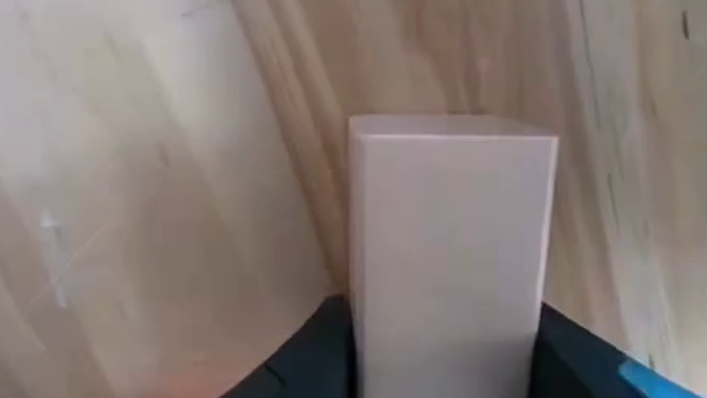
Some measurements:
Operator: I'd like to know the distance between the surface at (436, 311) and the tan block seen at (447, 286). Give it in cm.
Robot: roughly 0.4 cm
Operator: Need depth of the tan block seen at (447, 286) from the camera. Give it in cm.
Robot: roughly 8.0 cm
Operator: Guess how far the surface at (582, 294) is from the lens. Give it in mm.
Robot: roughly 119 mm
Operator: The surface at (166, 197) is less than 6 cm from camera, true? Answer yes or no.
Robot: no
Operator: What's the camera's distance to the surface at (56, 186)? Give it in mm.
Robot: roughly 102 mm
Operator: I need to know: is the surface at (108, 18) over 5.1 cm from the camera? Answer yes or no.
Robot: yes
